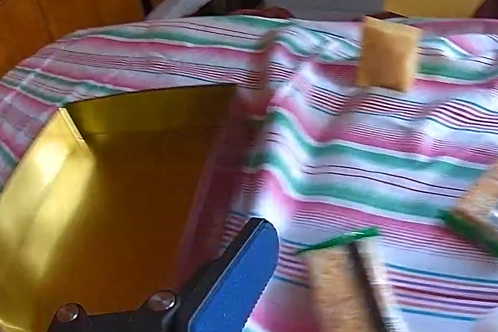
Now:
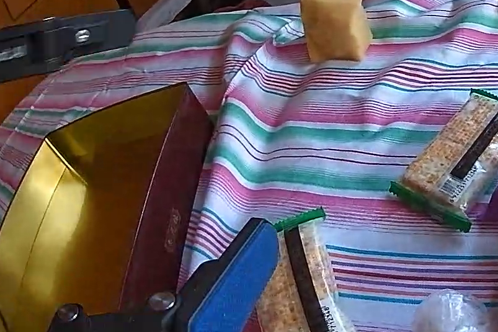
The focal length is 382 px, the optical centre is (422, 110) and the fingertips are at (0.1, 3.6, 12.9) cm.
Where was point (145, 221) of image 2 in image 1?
[191, 218]
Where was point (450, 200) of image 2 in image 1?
[496, 232]
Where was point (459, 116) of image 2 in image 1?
out of view
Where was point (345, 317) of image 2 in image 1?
[407, 328]
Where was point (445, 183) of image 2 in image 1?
[491, 216]
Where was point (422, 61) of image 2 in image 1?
[466, 103]
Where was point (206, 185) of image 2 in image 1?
[253, 190]
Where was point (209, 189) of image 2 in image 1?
[256, 194]
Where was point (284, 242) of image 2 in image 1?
[346, 256]
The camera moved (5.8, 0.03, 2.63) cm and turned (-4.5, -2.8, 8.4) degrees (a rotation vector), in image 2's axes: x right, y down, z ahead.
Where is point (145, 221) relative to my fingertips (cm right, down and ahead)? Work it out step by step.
Same point in image 1: (191, 218)
Lens distortion: too large to triangulate
Estimated depth: about 19.5 cm
Right of the camera: about -18.3 cm
Down from the camera: about 7.3 cm
From the fingertips = (right, down, depth) - fingertips = (-18.3, 7.3, 19.5) - (0.1, 3.6, 12.9) = (-18.4, 3.7, 6.6) cm
If I closed now, would that point be between the fingertips? no
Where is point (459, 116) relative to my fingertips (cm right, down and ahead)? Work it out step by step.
Same point in image 1: out of view, so can't triangulate
Estimated depth: about 27.5 cm
Right of the camera = (x - centre x) * depth / focal length = (459 - 422) * 27.5 / 382 = 2.7 cm
Down from the camera = (y - centre y) * depth / focal length = (116 - 110) * 27.5 / 382 = 0.4 cm
From the fingertips = (right, down, depth) - fingertips = (2.7, 0.4, 27.5) - (0.1, 3.6, 12.9) = (2.6, -3.2, 14.6) cm
If I closed now, would that point be between the fingertips? no
